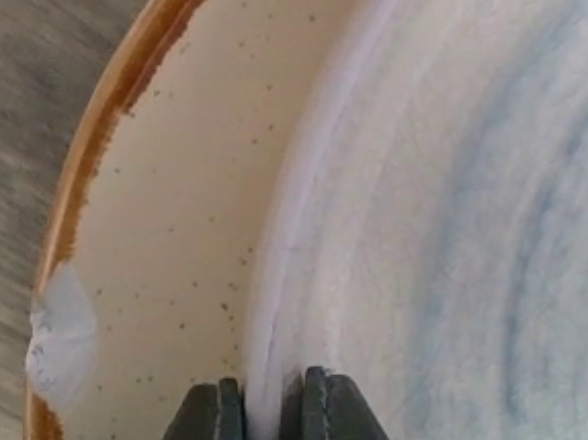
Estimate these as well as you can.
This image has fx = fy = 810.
1. distance from camera to the spot at pixel [429, 379], in centimetres?
10.5 centimetres or so.
2. Give the depth of the spot at pixel [302, 316] relative to the camera. Give it in centimetres.
Its depth is about 9.9 centimetres.
3. How far from the spot at pixel [429, 379] is the spot at pixel [74, 3], in centimetres?
About 7.0 centimetres, straight-line.
